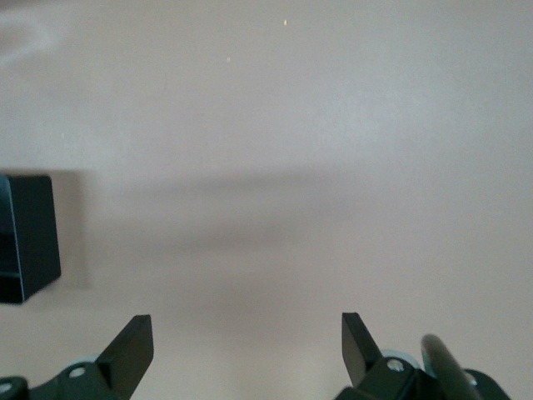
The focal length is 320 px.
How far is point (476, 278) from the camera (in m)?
0.567
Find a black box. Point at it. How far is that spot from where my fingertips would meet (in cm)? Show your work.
Where the fingertips would meet: pixel (247, 318), depth: about 16.4 cm
Black box: pixel (30, 266), depth: about 57.5 cm
Forward = object depth - fingertip depth = 57.5 - 16.4 = 41.1 cm
Right of the fingertips: about -41.9 cm
Down from the fingertips: about 5.7 cm
Distance = sqrt(forward^2 + right^2 + down^2) = sqrt(41.1^2 + (-41.9)^2 + 5.7^2) = 59.0 cm
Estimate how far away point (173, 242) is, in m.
0.633
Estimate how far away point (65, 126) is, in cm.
61.8
